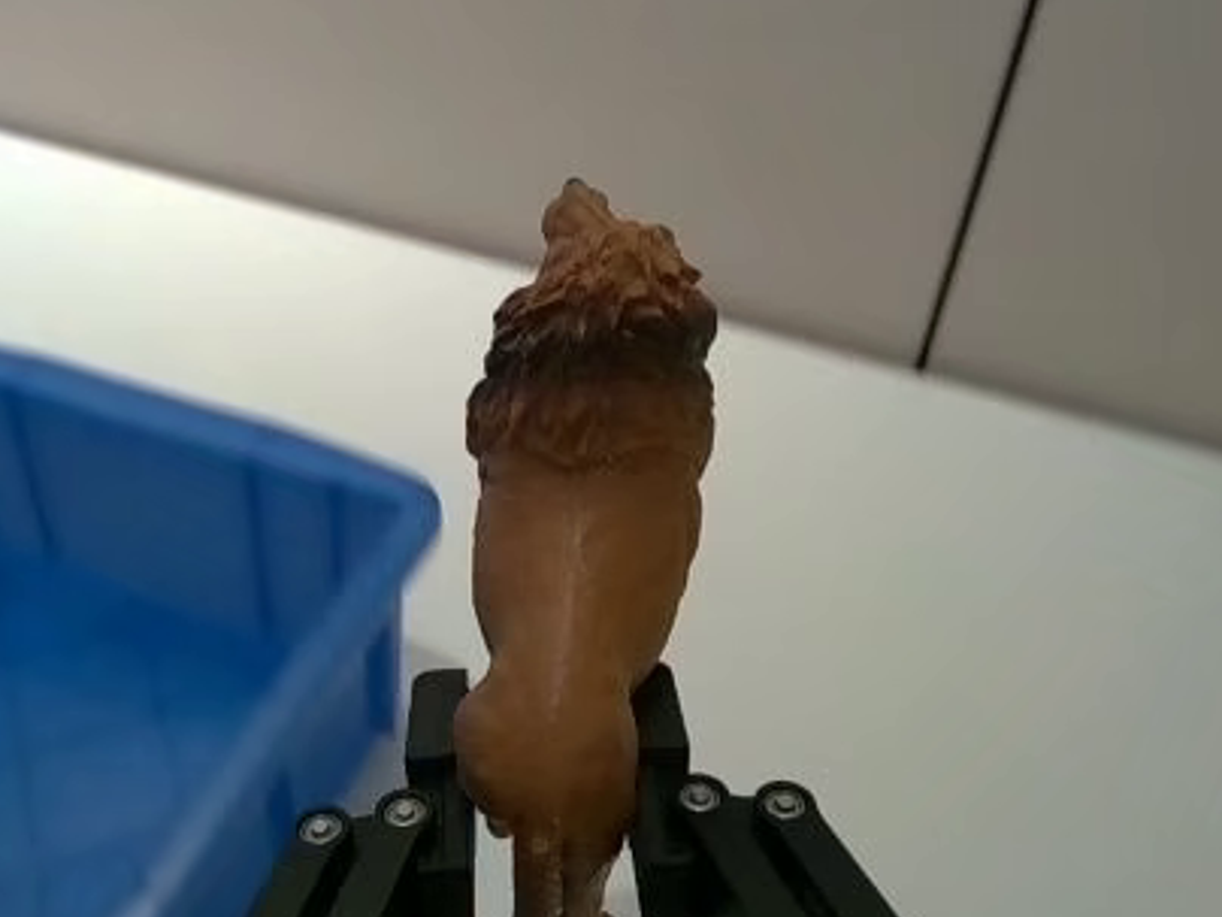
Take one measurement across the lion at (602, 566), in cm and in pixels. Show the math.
Real size ~ 2.9 cm
Edge pixels: (473, 562), (688, 570)
Size in the image = sqrt((688 - 473)**2 + (570 - 562)**2) = 215 px
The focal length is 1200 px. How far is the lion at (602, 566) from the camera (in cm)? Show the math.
Depth = focal length * real size / size in the image = 1200 * 2.9 / 215 = 16.2 cm
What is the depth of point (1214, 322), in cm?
42.2
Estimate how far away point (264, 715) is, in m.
0.238
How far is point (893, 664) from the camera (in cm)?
35.1
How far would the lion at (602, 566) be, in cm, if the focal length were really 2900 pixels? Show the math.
Depth = focal length * real size / size in the image = 2900 * 2.9 / 215 = 39.1 cm
